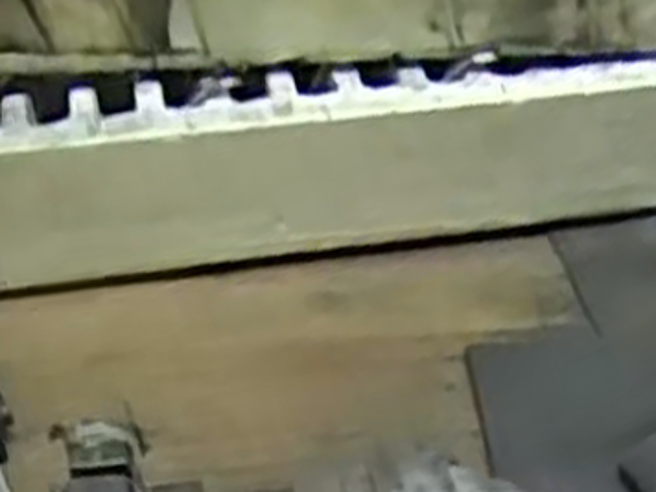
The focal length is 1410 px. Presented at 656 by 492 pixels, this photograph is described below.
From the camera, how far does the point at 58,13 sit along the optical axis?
70.2cm

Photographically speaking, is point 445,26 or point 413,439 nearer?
point 413,439

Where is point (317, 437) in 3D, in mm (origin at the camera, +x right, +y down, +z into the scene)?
(-5, 91, 666)

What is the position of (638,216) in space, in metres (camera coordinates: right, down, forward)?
(0.175, -0.017, 0.789)

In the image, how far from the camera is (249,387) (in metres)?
0.689

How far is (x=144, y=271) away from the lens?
76.0 centimetres

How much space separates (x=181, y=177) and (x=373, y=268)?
0.119 m

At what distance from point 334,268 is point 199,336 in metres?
0.089

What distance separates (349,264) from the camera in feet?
2.527

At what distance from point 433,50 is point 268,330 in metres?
0.173

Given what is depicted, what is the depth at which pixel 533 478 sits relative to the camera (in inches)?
24.83

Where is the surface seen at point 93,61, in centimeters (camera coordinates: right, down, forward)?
(-12.1, -9.4, 74.1)

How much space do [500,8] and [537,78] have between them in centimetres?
4.2

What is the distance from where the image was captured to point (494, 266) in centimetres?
77.2

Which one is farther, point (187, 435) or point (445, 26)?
point (445, 26)

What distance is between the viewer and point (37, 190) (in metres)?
0.713

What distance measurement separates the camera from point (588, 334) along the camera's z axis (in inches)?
28.46

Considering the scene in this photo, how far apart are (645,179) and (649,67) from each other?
67 mm

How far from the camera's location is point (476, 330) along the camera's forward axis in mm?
730

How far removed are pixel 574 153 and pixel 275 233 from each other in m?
0.167
